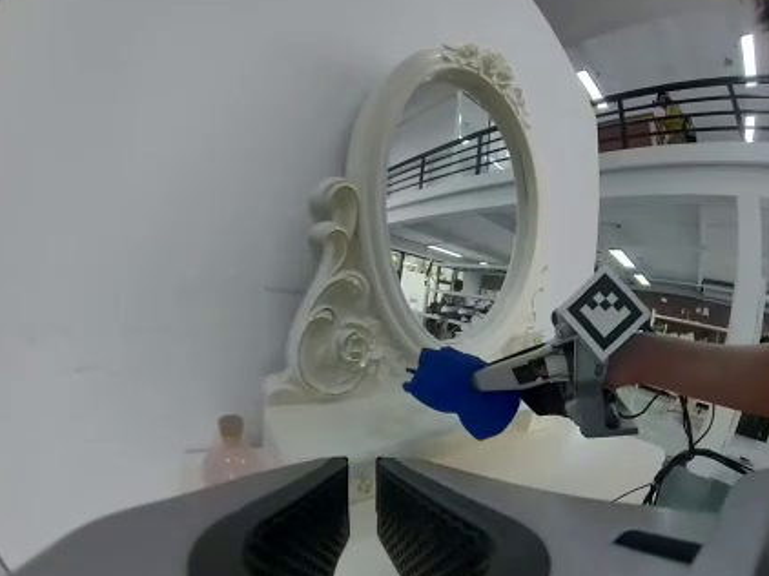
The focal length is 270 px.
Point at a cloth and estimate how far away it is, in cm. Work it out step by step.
Pixel: (452, 390)
Edges: (419, 361), (511, 420)
Span in pixels = sqrt((511 - 419)^2 + (420 - 361)^2) = 109 px
True span: about 13.2 cm
Depth = focal length * true span / span in pixels = 270 * 13.2 / 109 = 32.7 cm
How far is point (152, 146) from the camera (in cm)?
27.6
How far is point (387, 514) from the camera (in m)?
0.10
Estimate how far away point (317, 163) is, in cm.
39.3
